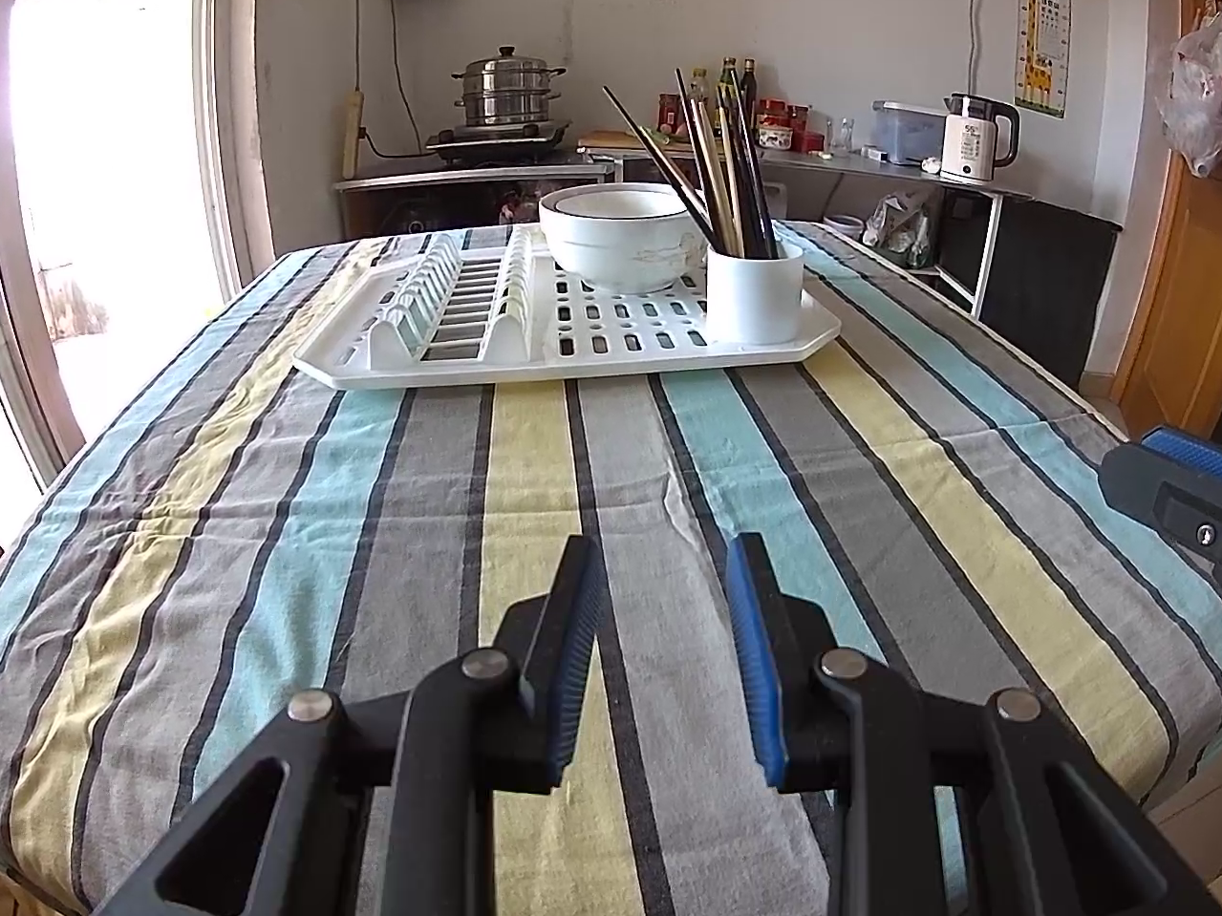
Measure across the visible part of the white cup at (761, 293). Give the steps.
Real size ≈ 6.4 cm
Edges: (707, 292), (801, 294)
Apparent size = √((801 - 707)² + (294 - 292)²) = 94 px
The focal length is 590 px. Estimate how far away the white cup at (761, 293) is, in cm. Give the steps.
Distance from the camera = focal length · real size / apparent size = 590 · 6.4 / 94 = 40.2 cm
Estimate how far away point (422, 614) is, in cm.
20.2
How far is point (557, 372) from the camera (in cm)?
34.8
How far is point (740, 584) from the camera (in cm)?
10.4
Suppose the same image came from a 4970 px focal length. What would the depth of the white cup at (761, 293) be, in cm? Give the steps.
Distance from the camera = focal length · real size / apparent size = 4970 · 6.4 / 94 = 338.4 cm
